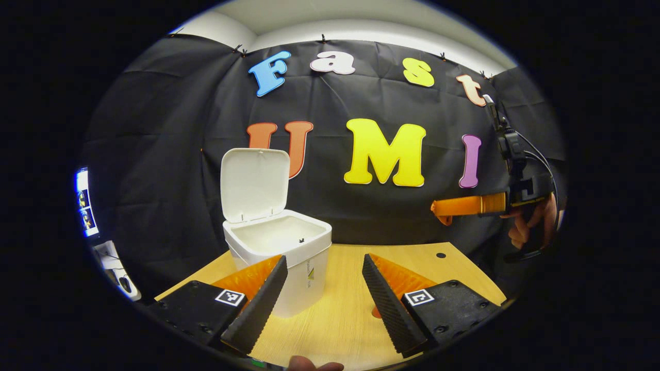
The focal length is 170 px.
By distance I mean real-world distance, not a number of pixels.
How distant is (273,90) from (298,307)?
971 mm

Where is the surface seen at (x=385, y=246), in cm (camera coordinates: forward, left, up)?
(71.1, -26.7, -30.5)

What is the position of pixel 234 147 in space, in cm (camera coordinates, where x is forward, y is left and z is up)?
(67.1, 45.6, 23.2)

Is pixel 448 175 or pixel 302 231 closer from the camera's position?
pixel 302 231

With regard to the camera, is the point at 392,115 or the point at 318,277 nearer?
the point at 318,277

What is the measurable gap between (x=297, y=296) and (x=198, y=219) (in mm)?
707

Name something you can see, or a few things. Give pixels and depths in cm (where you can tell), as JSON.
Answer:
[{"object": "white bin", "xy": [300, 280], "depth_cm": 29.5}, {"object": "wooden table", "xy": [340, 319]}]

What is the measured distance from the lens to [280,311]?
0.868 feet

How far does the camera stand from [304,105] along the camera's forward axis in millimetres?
637

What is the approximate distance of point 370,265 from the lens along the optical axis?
121mm

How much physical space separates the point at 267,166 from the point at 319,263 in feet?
0.965

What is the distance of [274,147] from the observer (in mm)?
671

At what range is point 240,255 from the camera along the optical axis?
26.6cm

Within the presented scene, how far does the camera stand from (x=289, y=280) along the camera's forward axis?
26.8cm

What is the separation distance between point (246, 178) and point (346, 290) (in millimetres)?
477

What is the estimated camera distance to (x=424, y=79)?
0.540 m

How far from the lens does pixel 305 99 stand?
24.91 inches
